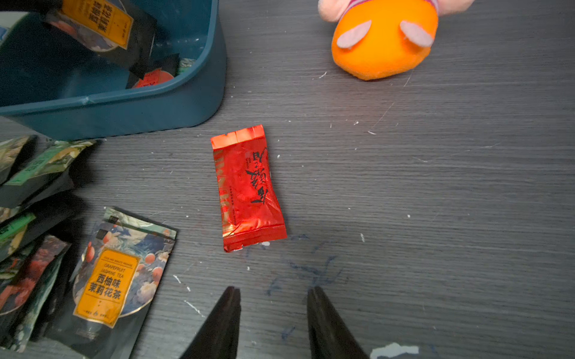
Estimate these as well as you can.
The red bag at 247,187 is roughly 0.048 metres across.
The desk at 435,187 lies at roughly 0.169 metres from the camera.
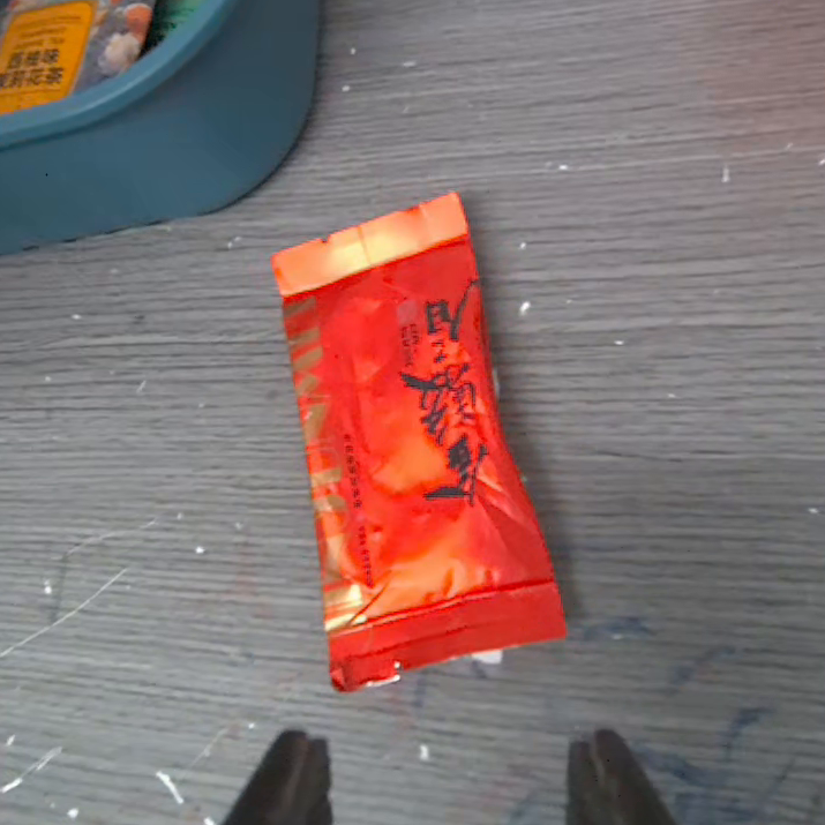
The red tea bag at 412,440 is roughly 0.047 metres across.
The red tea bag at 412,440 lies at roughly 0.182 metres from the camera.
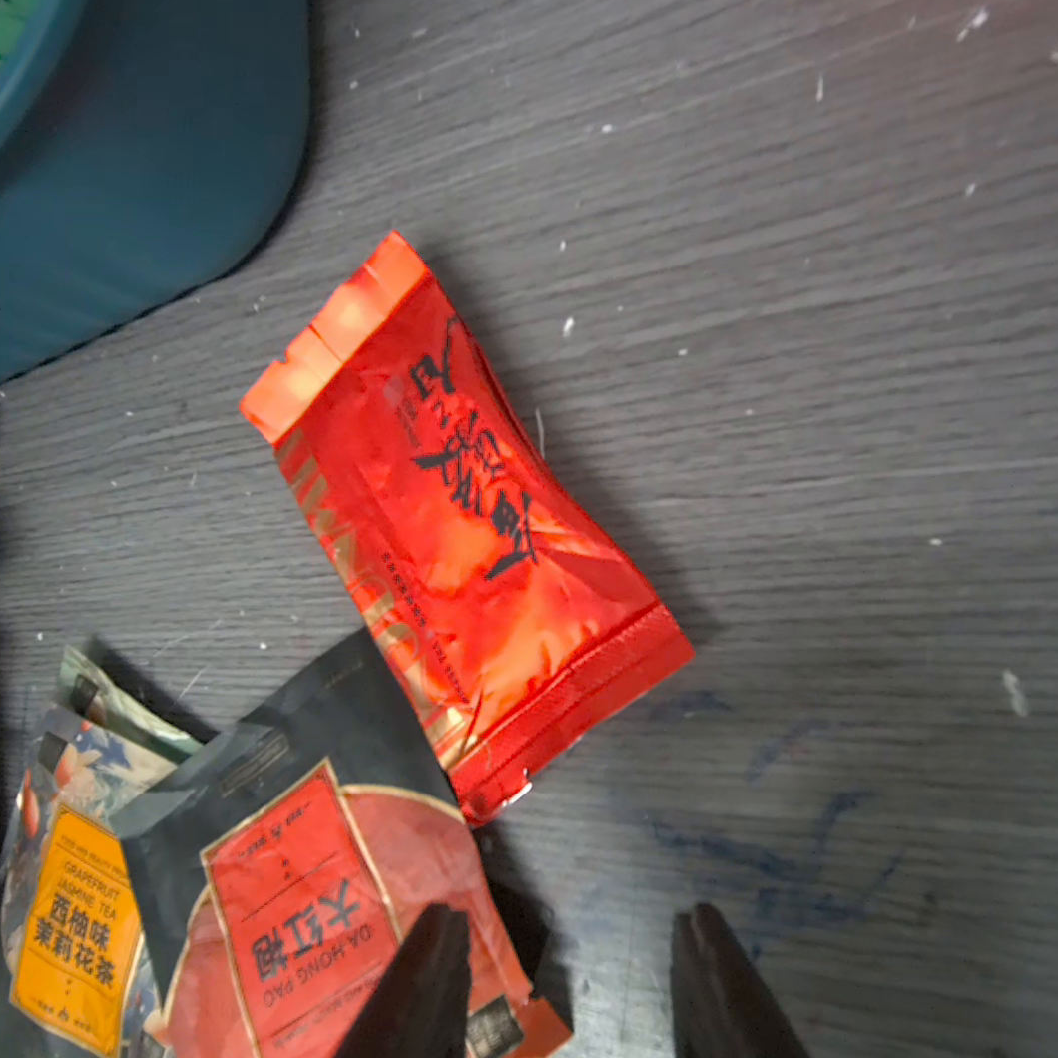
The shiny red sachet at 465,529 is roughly 0.046 metres across.
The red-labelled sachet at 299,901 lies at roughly 0.131 metres from the camera.
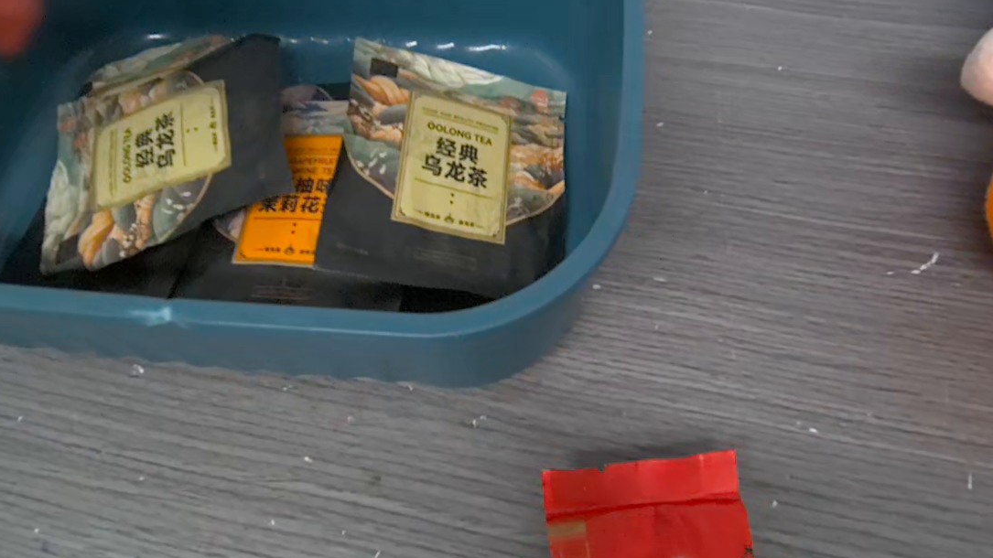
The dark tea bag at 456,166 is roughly 0.071 metres across.
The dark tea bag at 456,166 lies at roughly 0.201 metres from the camera.
